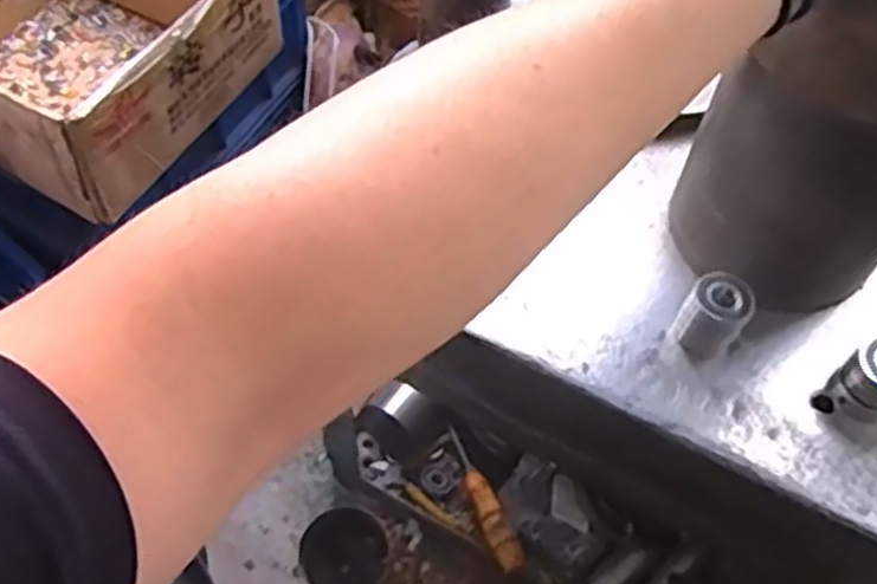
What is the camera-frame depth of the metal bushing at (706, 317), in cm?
53.6
